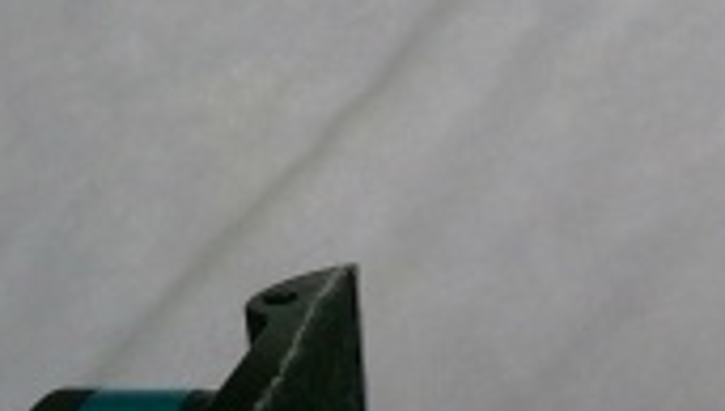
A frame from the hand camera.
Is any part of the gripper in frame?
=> Yes, at the bottom edge.
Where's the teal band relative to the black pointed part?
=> The teal band is to the left of the black pointed part, at the bottom of the frame.
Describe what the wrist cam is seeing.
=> A blurry pale grey, creased, cloth-like surface fills the view, with a dark pointed gripper part and a teal-banded piece at the bottom edge.
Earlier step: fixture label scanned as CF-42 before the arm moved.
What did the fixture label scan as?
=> The fixture label scanned as CF-42.
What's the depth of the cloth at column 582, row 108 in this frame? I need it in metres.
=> 0.207 m
